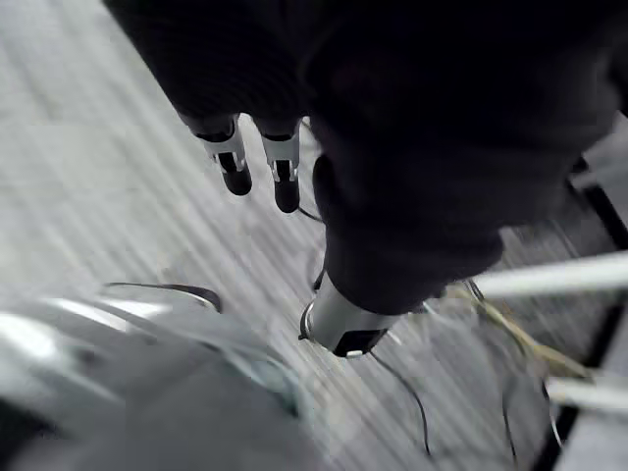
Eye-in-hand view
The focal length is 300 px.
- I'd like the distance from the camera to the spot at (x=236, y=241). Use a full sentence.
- From the lens, the spot at (x=236, y=241) is about 0.599 m away.
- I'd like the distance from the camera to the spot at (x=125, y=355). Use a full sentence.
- From the lens, the spot at (x=125, y=355) is about 0.206 m away.
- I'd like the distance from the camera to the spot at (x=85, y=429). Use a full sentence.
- From the lens, the spot at (x=85, y=429) is about 0.163 m away.
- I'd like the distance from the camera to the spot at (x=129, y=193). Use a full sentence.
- From the lens, the spot at (x=129, y=193) is about 0.536 m away.
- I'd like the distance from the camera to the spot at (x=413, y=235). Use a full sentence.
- From the lens, the spot at (x=413, y=235) is about 0.070 m away.
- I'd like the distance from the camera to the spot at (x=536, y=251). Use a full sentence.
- From the lens, the spot at (x=536, y=251) is about 0.973 m away.
